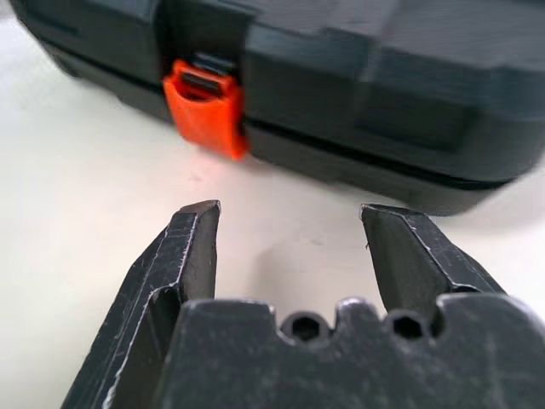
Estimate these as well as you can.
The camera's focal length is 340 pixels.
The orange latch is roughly 31mm across.
